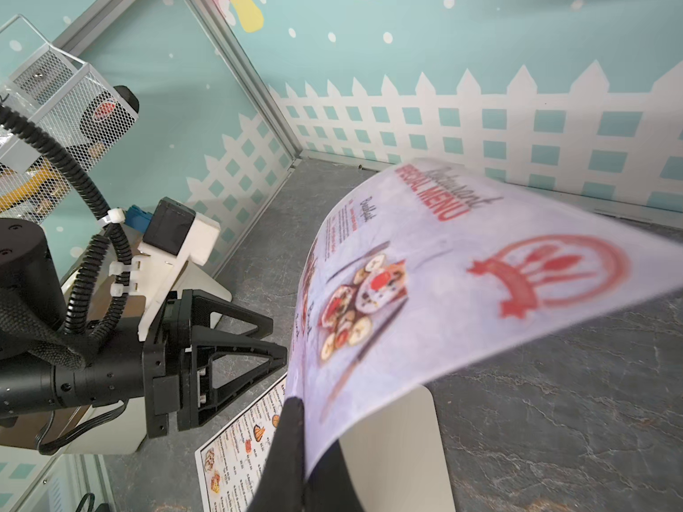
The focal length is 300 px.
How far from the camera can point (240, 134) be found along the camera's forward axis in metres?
0.663

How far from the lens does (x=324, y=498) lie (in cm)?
6.1

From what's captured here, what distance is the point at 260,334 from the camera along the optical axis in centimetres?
28.7

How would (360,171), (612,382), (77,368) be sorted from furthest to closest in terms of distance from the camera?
(360,171) → (612,382) → (77,368)

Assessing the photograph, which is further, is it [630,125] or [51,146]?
[630,125]

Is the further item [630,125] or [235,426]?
[235,426]

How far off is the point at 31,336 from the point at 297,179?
23.21 inches

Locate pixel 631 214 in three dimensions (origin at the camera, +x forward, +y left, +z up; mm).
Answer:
(408, -345, 47)

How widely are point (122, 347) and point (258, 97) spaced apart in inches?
23.65

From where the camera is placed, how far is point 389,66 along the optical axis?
0.445 meters

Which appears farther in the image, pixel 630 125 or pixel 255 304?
pixel 255 304

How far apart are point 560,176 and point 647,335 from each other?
0.206 metres

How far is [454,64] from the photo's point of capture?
39.6 centimetres

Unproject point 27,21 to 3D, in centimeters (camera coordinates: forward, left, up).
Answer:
(33.8, 41.3, 28.9)

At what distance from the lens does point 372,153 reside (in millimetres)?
631

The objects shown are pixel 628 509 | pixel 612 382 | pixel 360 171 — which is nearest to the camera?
pixel 628 509

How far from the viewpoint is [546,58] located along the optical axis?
1.120 ft

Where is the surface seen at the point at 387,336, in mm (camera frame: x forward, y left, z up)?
(73, -10, -18)

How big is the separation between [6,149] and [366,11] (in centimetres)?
46.5

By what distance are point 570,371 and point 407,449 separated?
0.184 meters

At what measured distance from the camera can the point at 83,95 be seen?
333 mm

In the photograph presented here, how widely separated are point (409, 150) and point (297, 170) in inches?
10.71

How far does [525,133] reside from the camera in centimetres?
42.3
